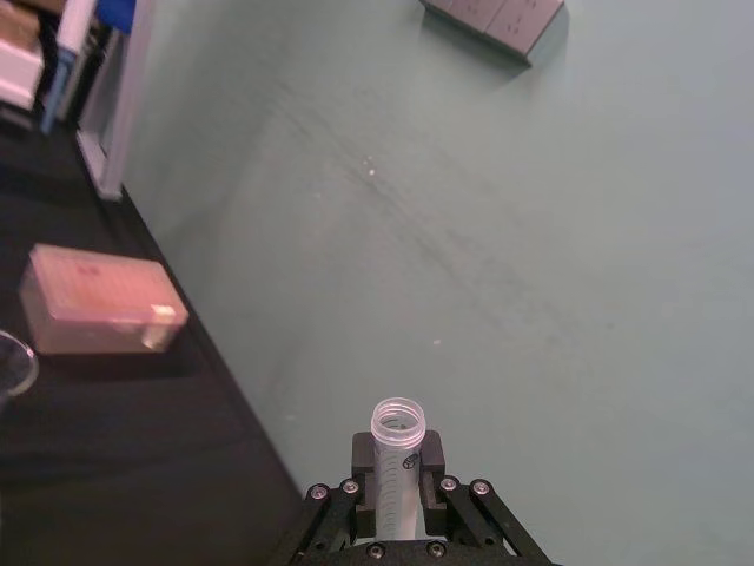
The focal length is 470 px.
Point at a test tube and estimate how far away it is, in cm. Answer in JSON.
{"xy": [398, 427], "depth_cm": 15.2}
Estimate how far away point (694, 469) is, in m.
0.539
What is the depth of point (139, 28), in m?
0.562
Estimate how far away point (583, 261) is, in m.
0.637
